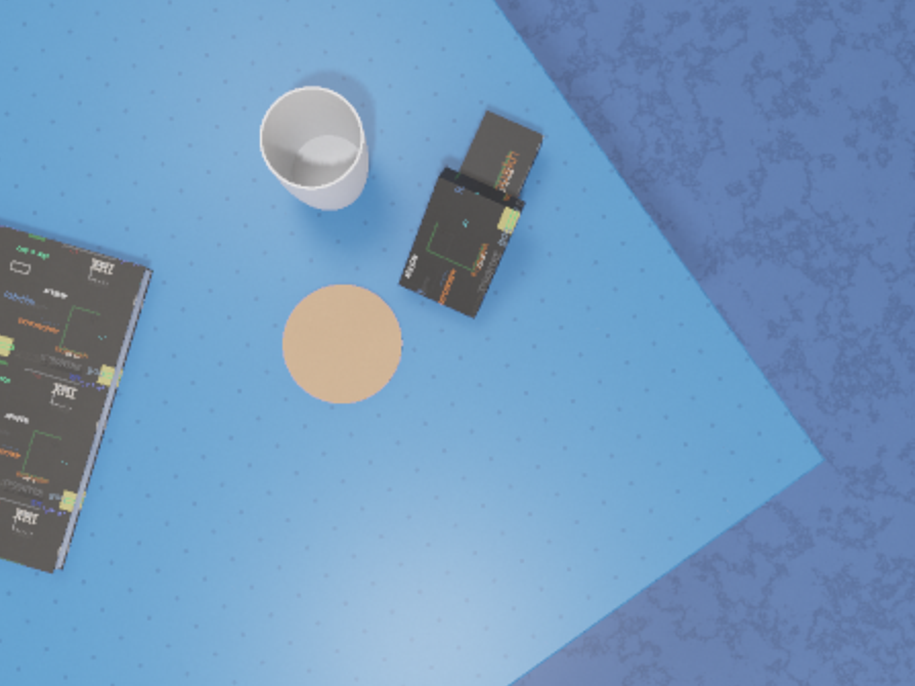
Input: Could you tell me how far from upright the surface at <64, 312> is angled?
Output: Approximately 90 degrees
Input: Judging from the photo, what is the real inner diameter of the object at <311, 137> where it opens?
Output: Approximately 0.07 meters
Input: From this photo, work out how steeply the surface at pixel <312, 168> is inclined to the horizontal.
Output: Approximately 0 degrees
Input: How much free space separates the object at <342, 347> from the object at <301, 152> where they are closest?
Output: Approximately 0.06 meters
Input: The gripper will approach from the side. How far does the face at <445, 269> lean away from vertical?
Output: Approximately 55 degrees
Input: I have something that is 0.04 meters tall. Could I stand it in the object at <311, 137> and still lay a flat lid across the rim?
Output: Yes
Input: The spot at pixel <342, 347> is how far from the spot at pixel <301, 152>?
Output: Approximately 0.15 meters
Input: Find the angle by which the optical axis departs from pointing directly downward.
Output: Approximately 4 degrees
